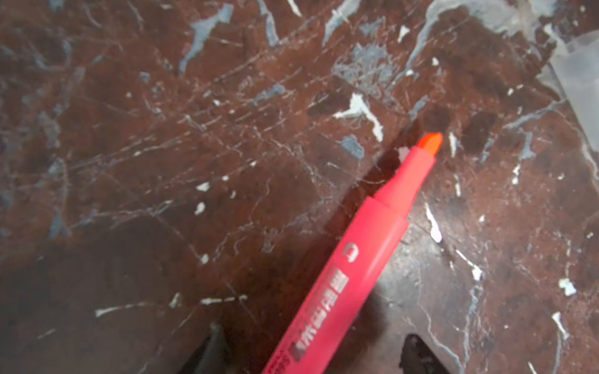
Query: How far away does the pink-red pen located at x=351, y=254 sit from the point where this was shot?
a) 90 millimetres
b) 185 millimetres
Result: a)
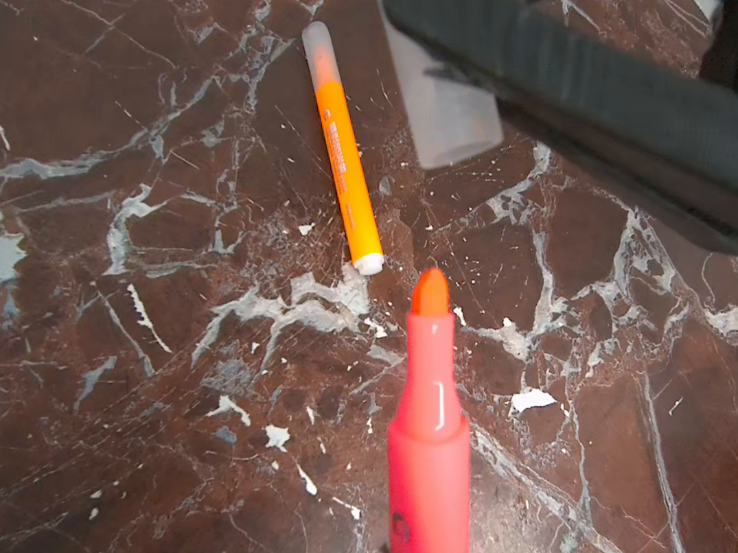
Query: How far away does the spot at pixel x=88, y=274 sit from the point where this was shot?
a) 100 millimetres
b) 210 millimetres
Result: b)
